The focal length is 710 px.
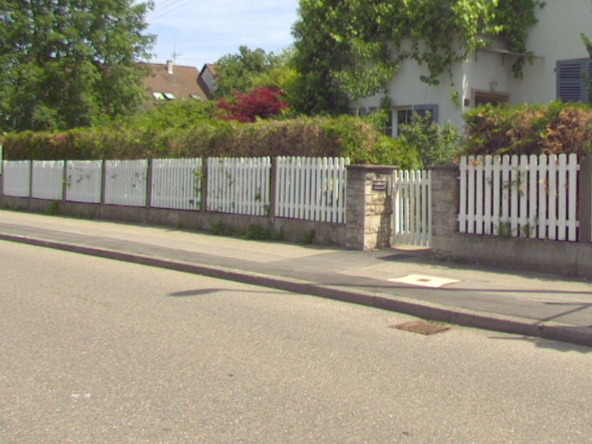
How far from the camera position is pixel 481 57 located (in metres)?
14.5

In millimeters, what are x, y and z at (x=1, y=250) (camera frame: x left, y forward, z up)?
(5405, 14494, -461)

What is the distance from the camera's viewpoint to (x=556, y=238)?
811 cm

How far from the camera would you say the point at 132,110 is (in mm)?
45760

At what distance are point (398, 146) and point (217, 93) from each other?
52489mm

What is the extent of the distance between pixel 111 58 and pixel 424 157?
3221 centimetres

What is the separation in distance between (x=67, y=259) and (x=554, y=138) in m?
8.29

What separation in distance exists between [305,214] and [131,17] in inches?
1376

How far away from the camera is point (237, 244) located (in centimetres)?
1294

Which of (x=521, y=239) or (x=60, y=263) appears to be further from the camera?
(x=60, y=263)

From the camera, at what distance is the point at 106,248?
1315 centimetres

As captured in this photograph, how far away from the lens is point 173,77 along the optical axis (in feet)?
263

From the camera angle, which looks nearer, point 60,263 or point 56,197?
point 60,263

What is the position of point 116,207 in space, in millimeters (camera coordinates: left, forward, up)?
(3998, 17128, 361)

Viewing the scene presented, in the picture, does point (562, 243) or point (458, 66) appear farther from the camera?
point (458, 66)

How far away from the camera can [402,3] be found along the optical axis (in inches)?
590

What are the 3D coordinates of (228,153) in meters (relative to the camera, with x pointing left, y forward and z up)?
(1.31, 14.58, 1.35)

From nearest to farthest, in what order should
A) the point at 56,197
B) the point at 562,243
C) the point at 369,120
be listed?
the point at 562,243
the point at 369,120
the point at 56,197

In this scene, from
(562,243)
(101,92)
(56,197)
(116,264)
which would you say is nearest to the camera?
(562,243)

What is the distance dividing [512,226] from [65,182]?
13.8 m

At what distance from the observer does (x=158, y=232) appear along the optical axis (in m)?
15.6

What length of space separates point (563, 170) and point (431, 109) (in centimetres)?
704

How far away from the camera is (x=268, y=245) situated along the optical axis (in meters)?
12.5
